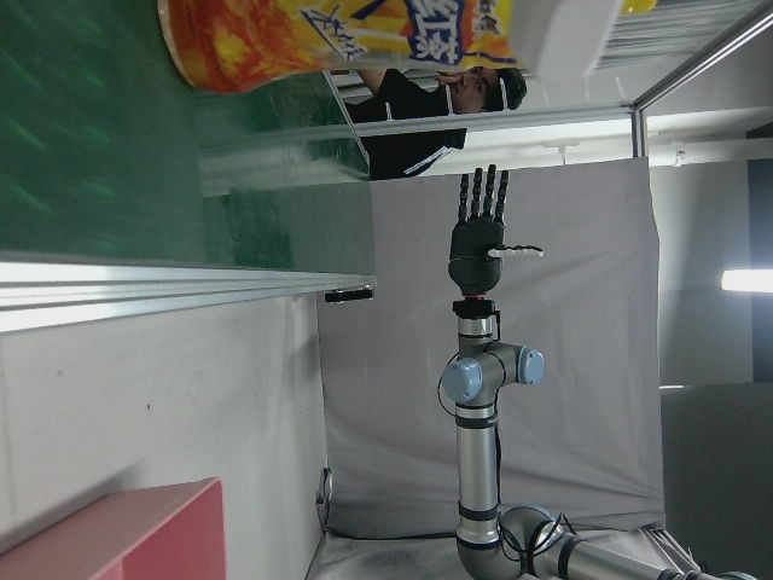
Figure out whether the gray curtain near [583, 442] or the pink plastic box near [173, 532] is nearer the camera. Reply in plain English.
Going with the pink plastic box.

